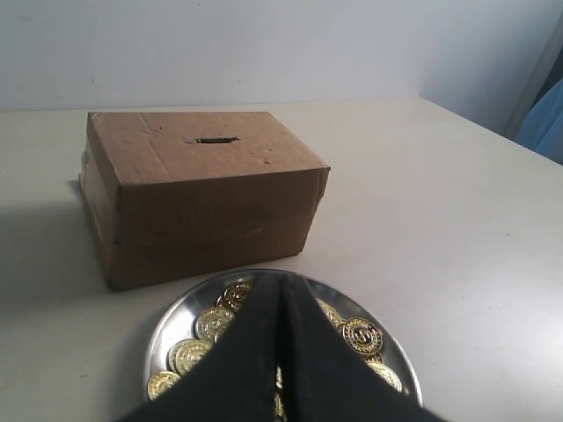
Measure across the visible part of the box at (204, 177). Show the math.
Physical size: about 16.6 cm
Edges: (204, 112), (204, 272)
Apparent size = 272 - 112 = 160 px
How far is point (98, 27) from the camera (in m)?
0.61
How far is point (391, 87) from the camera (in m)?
1.06
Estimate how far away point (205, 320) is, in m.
0.35
